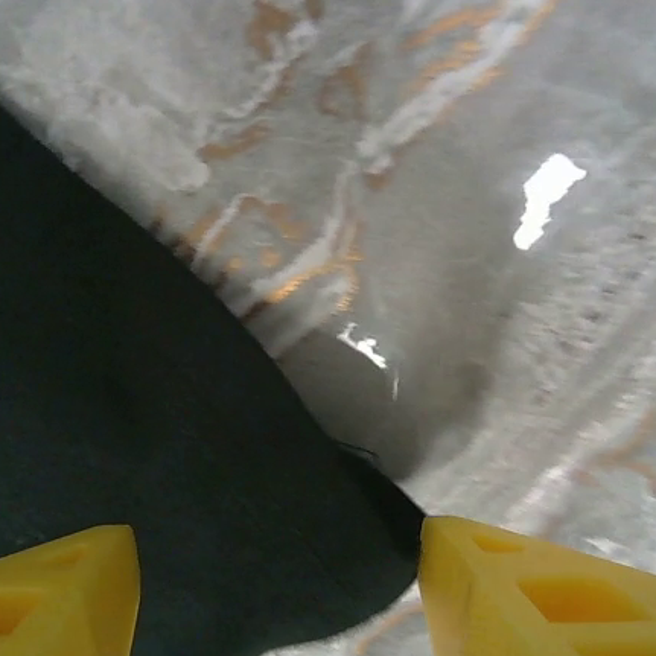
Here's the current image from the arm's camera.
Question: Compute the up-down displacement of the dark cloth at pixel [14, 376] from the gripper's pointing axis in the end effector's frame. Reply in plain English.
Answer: Go 2.2 cm up.

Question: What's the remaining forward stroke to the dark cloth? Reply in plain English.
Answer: That'd be 1.6 cm.

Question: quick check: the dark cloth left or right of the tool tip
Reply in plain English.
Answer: Left!

